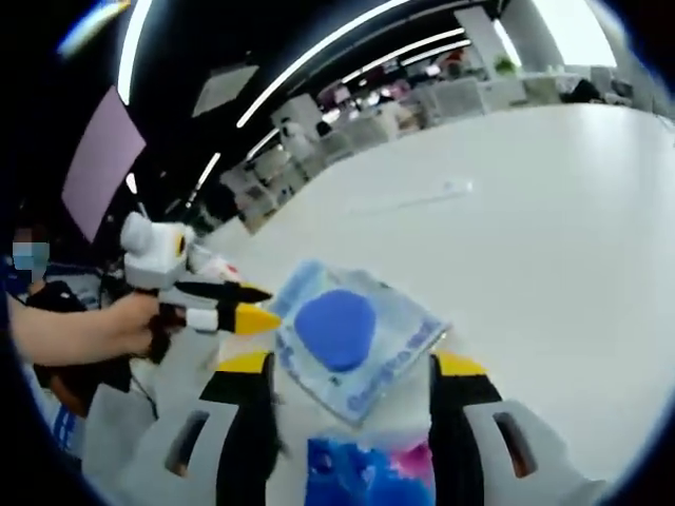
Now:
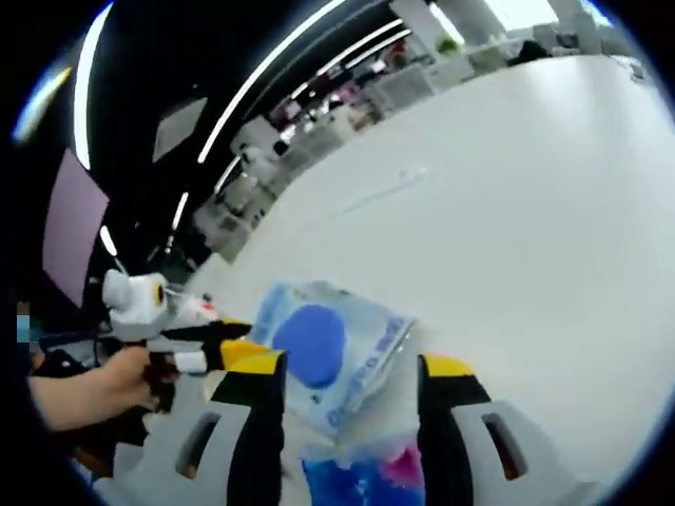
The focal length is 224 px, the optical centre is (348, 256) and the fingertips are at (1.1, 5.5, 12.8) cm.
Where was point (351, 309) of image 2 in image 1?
[387, 302]
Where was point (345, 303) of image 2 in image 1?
[381, 295]
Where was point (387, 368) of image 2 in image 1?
[418, 363]
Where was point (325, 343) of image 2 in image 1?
[353, 329]
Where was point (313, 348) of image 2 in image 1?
[340, 332]
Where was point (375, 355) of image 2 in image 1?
[408, 350]
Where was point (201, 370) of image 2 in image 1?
[211, 329]
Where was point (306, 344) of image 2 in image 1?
[332, 326]
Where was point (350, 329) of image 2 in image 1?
[382, 321]
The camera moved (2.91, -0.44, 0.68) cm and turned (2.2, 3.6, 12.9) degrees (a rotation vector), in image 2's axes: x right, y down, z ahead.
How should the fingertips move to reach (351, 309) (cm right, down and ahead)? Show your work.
Same point in image 1: (387, 302)
Lens distortion: small
With the camera's turn undone = (387, 302) rotated by (-2.2, -3.6, -12.9) degrees = (383, 302)
Disparity in x = 383 - 351 = 32 px
Pixels from centre = 383 - 348 = 35 px
Depth = (focal length * move right - pixels from centre * move ahead) / disparity = (224 * 2.91 - 35 * 0.68) / 32 = (651.84 - 23.8) / 32 = 628.04 / 32 = 19.6 cm
Right of the camera = (x - centre x) * depth / focal length = (351 - 348) * 19.6 / 224 = 0.3 cm
Down from the camera = (y - centre y) * depth / focal length = (309 - 256) * 19.6 / 224 = 4.6 cm
From the fingertips = (right, down, depth) - fingertips = (0.3, 4.6, 19.6) - (1.1, 5.5, 12.8) = (-0.8, -0.9, 6.8) cm
Between the fingers? no
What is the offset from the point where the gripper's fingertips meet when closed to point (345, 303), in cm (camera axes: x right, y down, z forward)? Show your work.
Same point in image 1: (381, 295)
Lens distortion: small
With the camera's turn undone = (381, 295) rotated by (-2.2, -3.6, -12.9) degrees = (376, 297)
Disparity in x = 376 - 345 = 31 px
Pixels from centre = 376 - 348 = 28 px
Depth = (focal length * move right - pixels from centre * move ahead) / disparity = (224 * 2.91 - 28 * 0.68) / 31 = (651.84 - 19.04) / 31 = 632.8 / 31 = 20.4 cm
Right of the camera = (x - centre x) * depth / focal length = (345 - 348) * 20.4 / 224 = -0.3 cm
Down from the camera = (y - centre y) * depth / focal length = (303 - 256) * 20.4 / 224 = 4.3 cm
From the fingertips = (right, down, depth) - fingertips = (-0.3, 4.3, 20.4) - (1.1, 5.5, 12.8) = (-1.4, -1.2, 7.6) cm
Between the fingers? no
